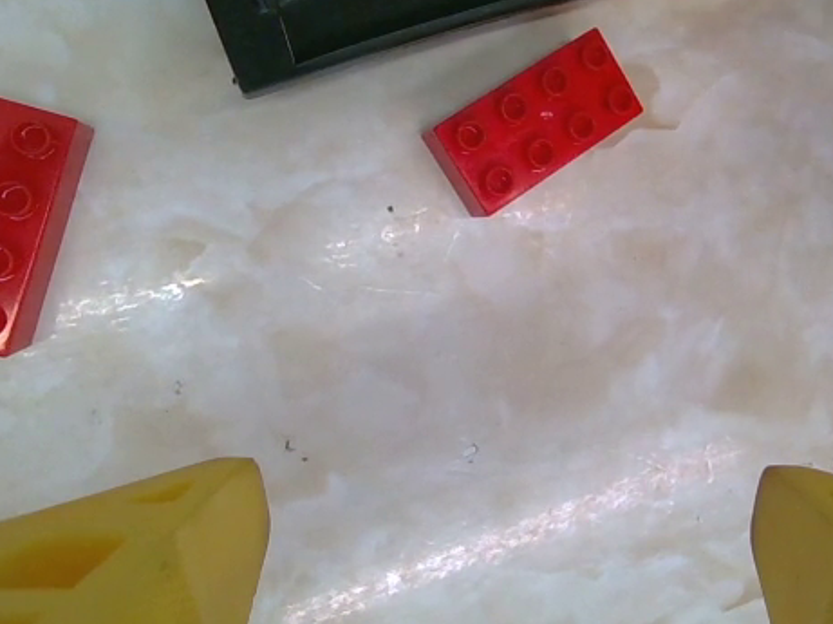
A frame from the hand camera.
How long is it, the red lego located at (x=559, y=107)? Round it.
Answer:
7 cm
